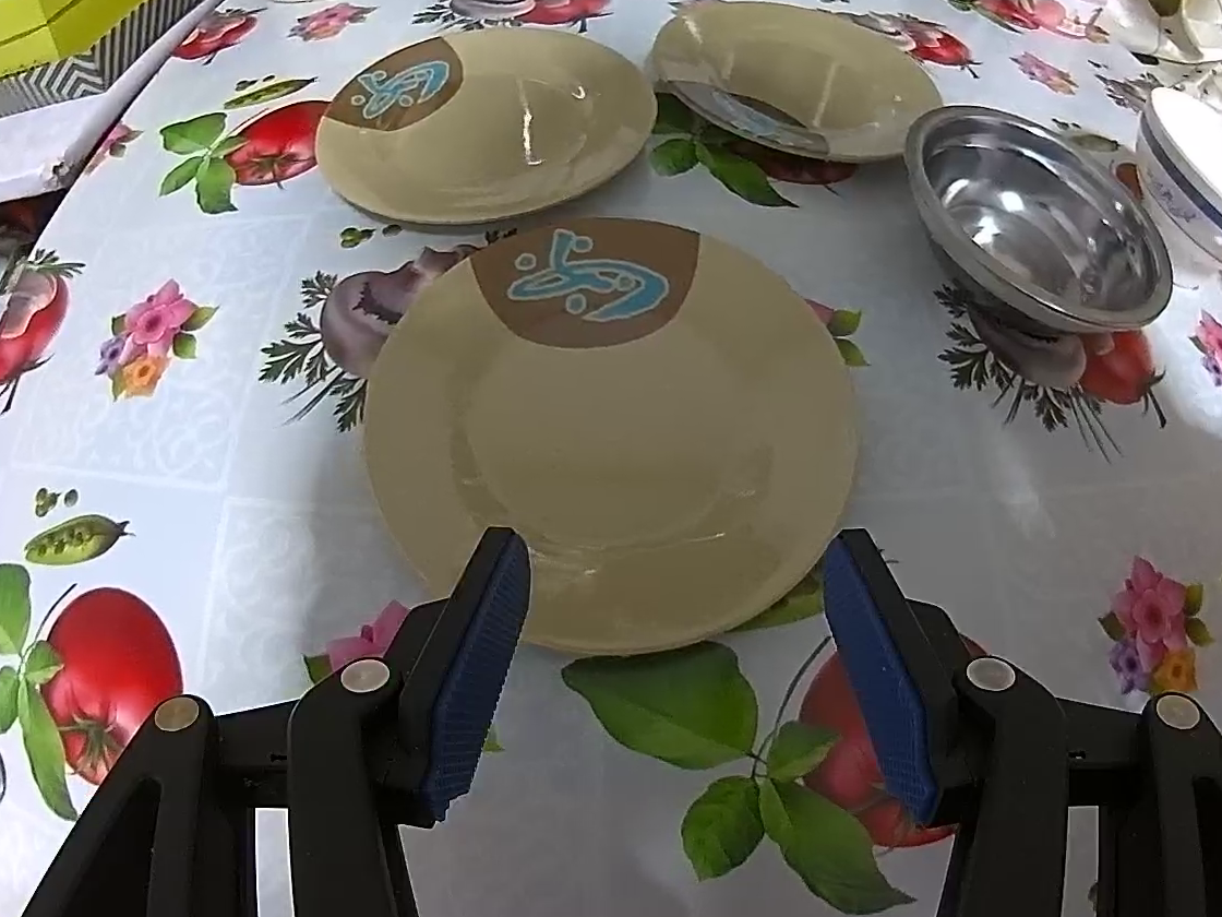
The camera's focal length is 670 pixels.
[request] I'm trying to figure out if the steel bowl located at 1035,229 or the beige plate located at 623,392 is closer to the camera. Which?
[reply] the beige plate
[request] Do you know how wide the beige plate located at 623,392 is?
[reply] approximately 14.8 centimetres
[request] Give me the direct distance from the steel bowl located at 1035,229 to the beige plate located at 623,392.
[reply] approximately 21.5 centimetres
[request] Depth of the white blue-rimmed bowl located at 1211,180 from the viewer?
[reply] approximately 22.0 centimetres
